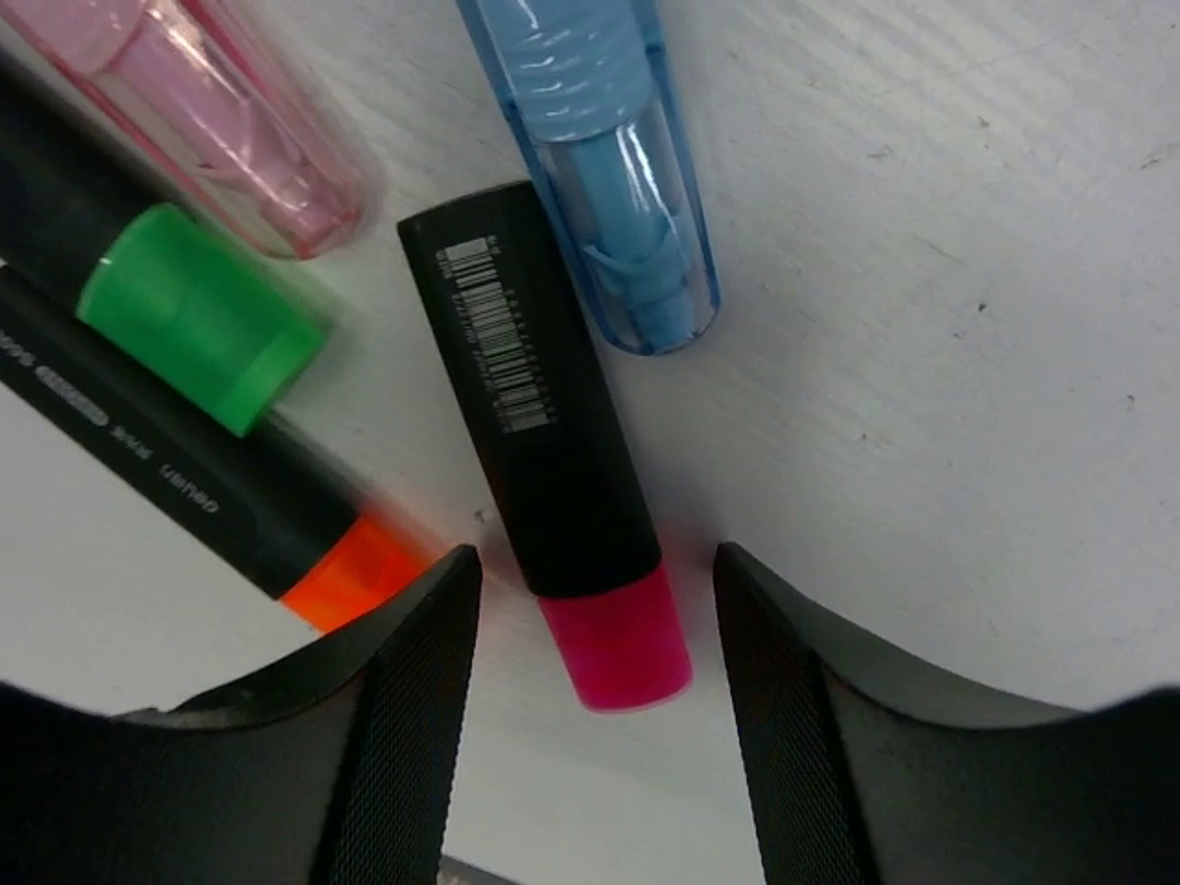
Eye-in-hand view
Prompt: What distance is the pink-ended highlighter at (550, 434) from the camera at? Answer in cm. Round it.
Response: About 12cm.

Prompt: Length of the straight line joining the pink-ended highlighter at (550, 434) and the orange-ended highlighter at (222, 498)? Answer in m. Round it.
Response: About 0.06m.

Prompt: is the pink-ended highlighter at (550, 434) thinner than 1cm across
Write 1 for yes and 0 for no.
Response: 0

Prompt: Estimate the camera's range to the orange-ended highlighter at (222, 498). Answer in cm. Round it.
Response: About 13cm.

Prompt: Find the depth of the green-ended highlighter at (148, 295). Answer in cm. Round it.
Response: About 11cm.

